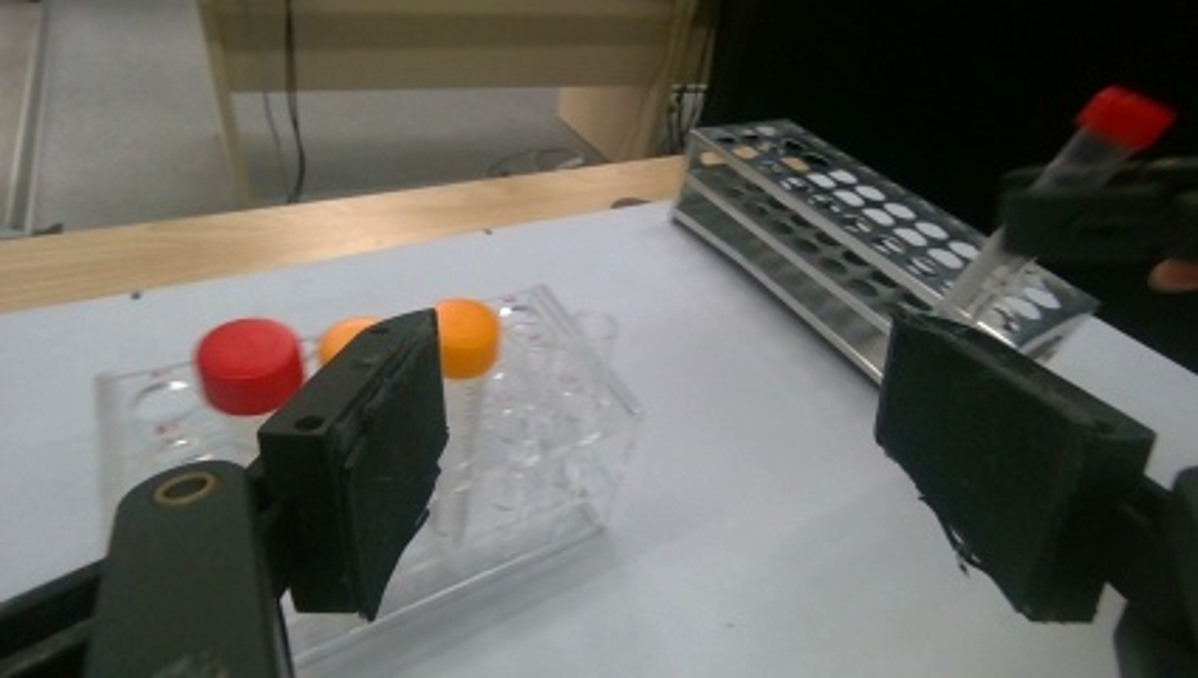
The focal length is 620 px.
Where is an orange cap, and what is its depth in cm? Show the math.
Position in the image: (467, 320)
Edge pixels: (467, 300), (467, 377)
Size in the image = 377 - 300 = 77 px
Real size ≈ 2.0 cm
Distance = focal length · real size / size in the image = 620 · 2.0 / 77 = 16.1 cm
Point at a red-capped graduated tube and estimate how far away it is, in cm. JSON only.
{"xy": [1125, 120], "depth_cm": 18.1}
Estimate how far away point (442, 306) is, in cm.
16.2
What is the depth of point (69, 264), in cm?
35.0
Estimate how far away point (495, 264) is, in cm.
38.8
